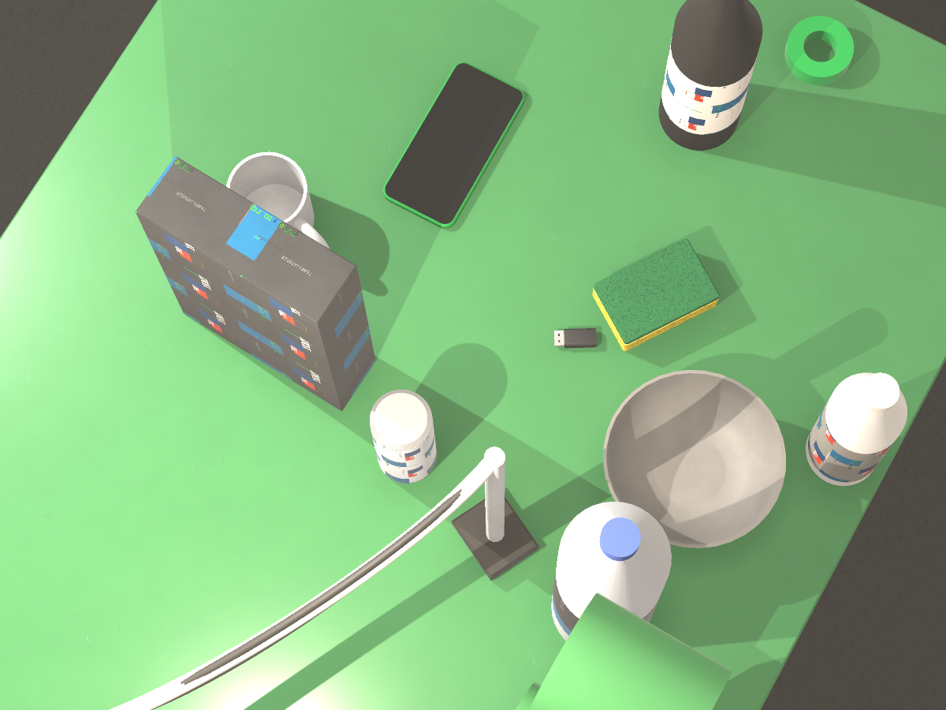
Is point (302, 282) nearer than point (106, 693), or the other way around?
point (302, 282)

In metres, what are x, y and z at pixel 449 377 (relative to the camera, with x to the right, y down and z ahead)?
(-0.021, 0.020, 1.958)

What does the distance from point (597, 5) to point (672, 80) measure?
0.180 metres

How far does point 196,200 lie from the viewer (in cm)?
171.5

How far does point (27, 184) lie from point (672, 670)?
1717 mm

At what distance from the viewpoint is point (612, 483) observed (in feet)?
6.191

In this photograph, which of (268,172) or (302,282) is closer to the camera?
(302,282)

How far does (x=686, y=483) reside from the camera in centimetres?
192.4

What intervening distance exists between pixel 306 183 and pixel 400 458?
0.899ft

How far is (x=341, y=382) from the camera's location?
74.10 inches

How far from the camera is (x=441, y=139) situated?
2013 mm

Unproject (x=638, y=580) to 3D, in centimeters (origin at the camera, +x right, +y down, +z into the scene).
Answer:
(12.6, 17.1, 164.0)

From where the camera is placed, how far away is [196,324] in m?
1.975

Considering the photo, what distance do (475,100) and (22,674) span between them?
26.28 inches

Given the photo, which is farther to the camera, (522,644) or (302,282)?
(522,644)

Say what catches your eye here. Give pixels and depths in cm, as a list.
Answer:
- box (259, 282): 169.5 cm
- plug (575, 338): 195.8 cm

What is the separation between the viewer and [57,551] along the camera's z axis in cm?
191.8

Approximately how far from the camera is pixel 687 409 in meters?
1.934
